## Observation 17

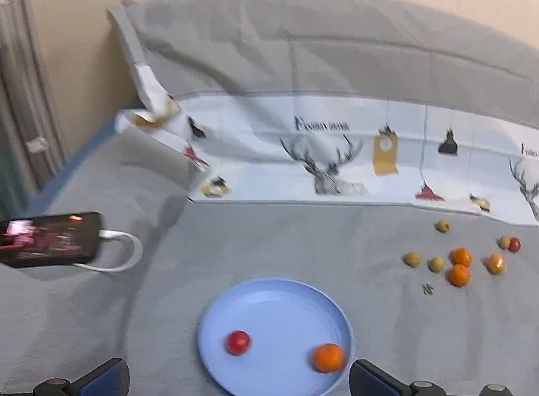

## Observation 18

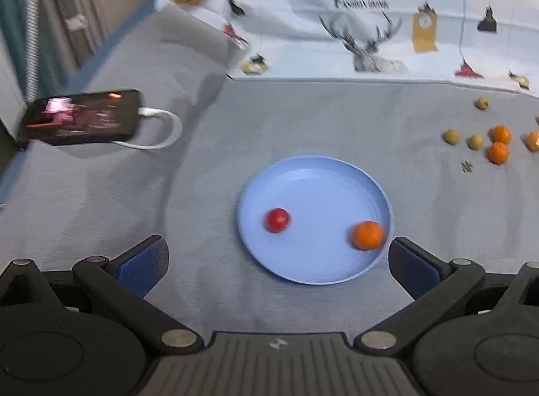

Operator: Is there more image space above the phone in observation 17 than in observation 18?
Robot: yes
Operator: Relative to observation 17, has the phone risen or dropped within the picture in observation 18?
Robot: risen
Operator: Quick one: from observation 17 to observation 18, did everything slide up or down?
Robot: up
